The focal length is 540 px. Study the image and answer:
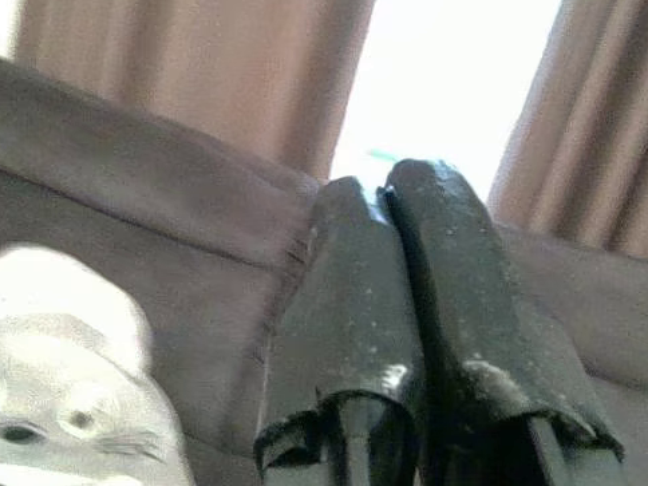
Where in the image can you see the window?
[467,28]

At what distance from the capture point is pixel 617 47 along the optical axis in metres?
1.038

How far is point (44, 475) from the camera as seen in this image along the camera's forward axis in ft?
2.104

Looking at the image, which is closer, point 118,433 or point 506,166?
point 118,433

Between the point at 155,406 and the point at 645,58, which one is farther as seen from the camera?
the point at 645,58

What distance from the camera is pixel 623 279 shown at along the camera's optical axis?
0.946 metres

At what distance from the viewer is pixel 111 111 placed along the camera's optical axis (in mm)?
1018

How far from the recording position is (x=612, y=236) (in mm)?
1110

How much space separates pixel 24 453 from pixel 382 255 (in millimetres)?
708

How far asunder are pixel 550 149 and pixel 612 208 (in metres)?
0.171

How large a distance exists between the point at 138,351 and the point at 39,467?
176mm

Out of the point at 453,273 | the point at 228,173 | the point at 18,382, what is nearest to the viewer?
the point at 453,273

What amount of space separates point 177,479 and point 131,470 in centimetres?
6.2

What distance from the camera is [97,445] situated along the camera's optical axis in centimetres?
65.7

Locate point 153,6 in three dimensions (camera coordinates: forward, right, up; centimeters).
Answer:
(109.6, -35.3, 49.1)

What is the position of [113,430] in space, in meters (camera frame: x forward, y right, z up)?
(0.665, -0.258, -0.229)

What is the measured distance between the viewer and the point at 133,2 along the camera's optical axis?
3.555 feet

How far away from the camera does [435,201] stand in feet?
0.254
